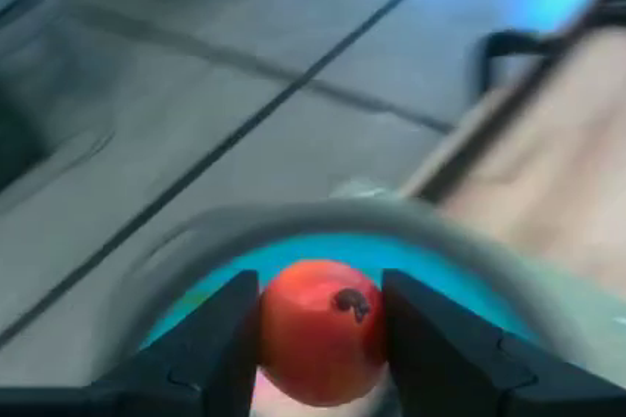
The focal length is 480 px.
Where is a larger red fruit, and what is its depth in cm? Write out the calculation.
Position in the image: (320, 301)
Endpoints: (322, 261), (322, 405)
Span in pixels = 405 - 261 = 144 px
Physical span ~ 2.9 cm
Distance from the camera = focal length * physical span / span in pixels = 480 * 2.9 / 144 = 9.7 cm
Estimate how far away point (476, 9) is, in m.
2.288
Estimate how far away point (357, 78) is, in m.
2.204
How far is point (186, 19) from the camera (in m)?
3.190
